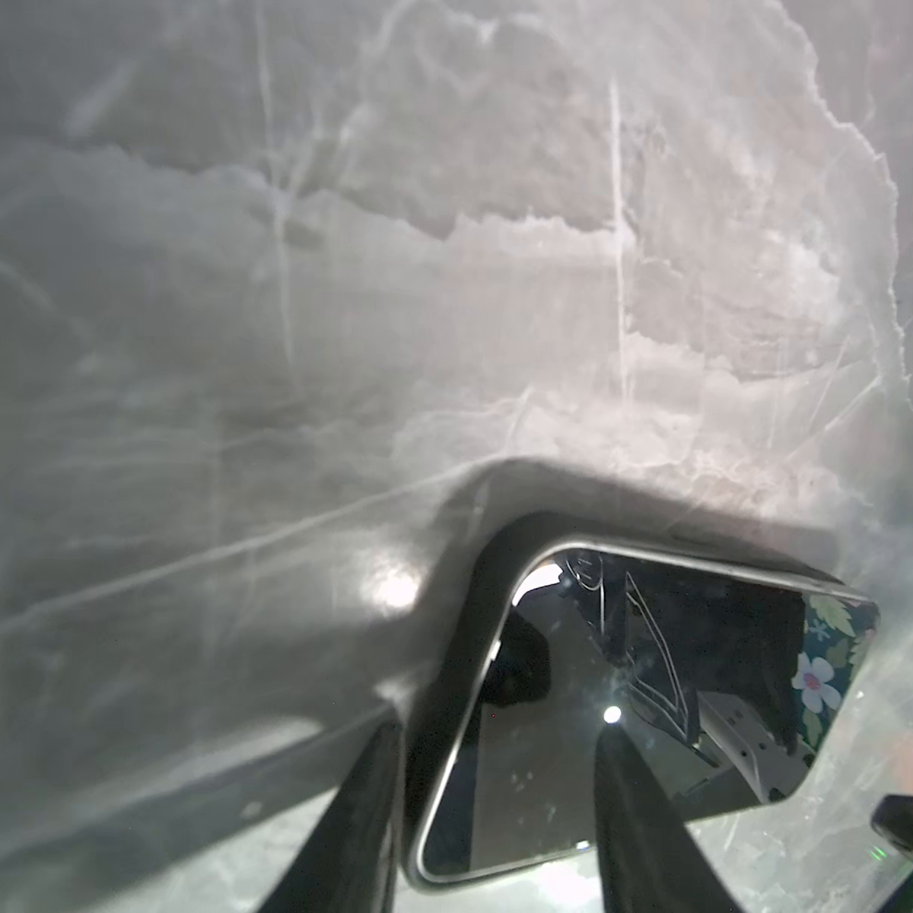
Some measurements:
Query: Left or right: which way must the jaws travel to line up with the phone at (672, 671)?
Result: Right
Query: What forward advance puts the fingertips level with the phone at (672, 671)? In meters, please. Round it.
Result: Approx. 0.02 m
